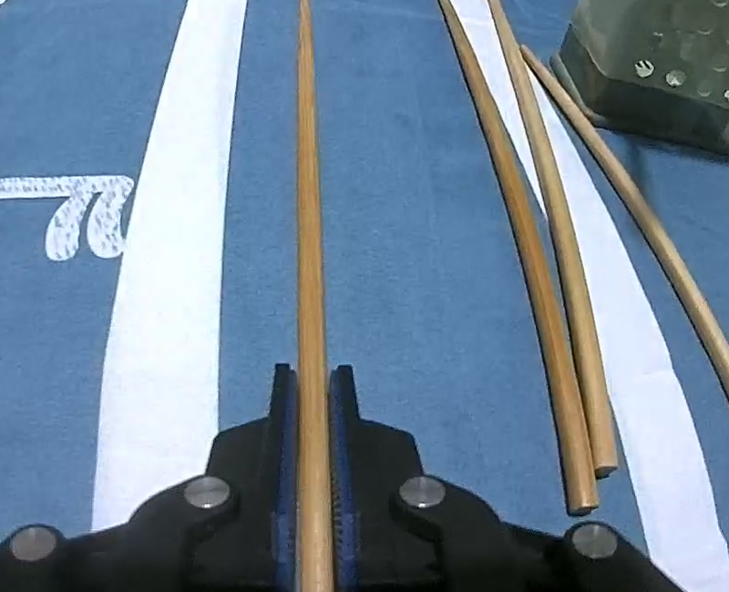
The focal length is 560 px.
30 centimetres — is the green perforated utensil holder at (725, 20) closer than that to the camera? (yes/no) yes
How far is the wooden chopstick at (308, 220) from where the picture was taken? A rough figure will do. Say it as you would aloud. sixteen centimetres
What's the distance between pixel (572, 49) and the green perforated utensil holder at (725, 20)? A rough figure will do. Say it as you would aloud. eight centimetres
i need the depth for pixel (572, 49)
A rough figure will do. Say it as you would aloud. twenty-three centimetres
